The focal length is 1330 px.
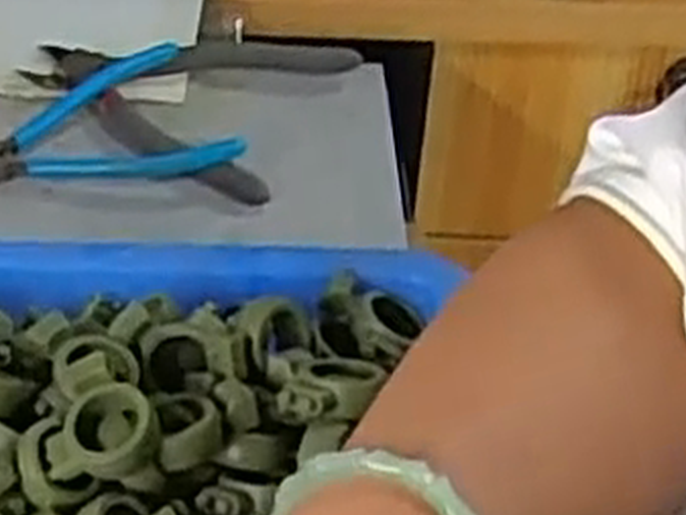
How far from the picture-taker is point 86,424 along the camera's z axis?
0.388 metres

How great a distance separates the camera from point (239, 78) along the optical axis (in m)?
0.729

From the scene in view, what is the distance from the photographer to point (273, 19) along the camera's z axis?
80.2 centimetres

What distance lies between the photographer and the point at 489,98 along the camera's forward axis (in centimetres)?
87.5

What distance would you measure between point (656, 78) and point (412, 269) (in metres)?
0.432

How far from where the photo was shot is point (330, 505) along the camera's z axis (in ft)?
0.950

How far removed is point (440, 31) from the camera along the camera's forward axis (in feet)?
2.711

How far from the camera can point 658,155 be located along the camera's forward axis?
37.9 cm

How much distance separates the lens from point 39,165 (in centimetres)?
64.0

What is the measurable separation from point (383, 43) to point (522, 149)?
0.146 metres

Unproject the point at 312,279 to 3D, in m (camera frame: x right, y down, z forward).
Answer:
(-0.011, 0.008, 0.469)

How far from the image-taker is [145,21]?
80.8cm

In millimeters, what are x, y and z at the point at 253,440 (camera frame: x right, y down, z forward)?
(-27, 54, 405)

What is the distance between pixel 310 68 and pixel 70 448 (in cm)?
40.5

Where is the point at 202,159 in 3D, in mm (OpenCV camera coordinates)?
(-67, -47, 639)
